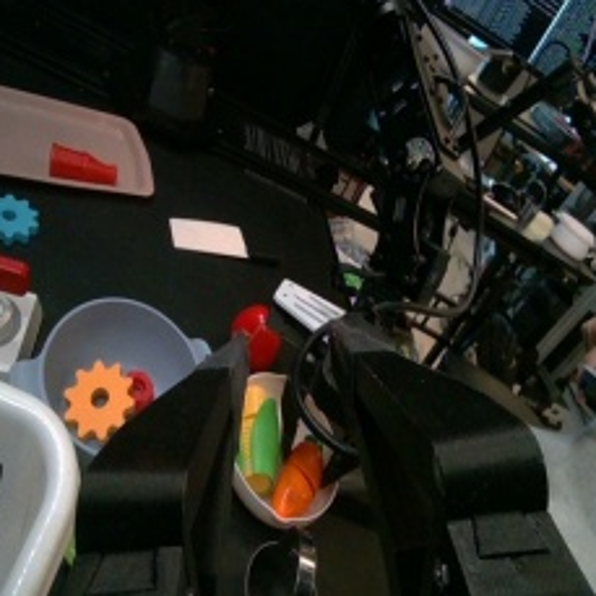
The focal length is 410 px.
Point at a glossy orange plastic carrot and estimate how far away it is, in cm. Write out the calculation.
Pixel: (300, 477)
Edges: (281, 471), (316, 488)
Size in the image = √((316 − 281)² + (488 − 471)²) = 39 px
Real size ≈ 3.3 cm
Distance from the camera = focal length × real size ÷ size in the image = 410 × 3.3 ÷ 39 = 34.7 cm
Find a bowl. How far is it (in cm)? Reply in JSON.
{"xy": [271, 383], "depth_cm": 40.0}
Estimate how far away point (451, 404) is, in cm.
8.4
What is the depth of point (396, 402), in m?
0.088
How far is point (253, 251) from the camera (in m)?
0.589
